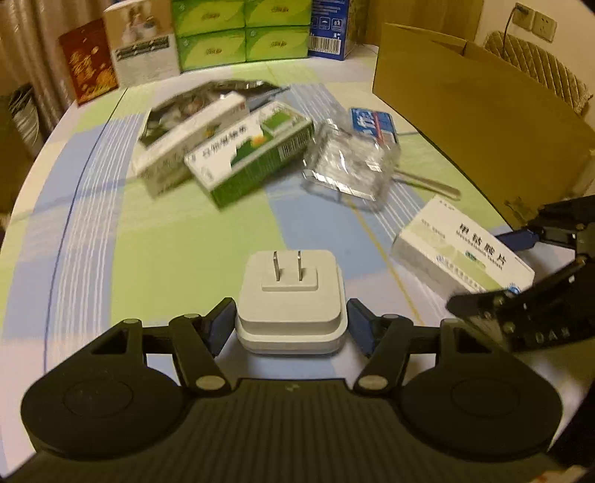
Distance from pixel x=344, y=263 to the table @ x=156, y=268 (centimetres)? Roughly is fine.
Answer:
15cm
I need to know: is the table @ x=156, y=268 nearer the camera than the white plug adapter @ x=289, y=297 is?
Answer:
no
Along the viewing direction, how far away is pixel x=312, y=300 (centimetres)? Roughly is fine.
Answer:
14cm
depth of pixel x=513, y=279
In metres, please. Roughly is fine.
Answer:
0.16m
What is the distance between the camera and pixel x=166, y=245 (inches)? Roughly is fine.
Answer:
8in
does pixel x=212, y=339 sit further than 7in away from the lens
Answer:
no
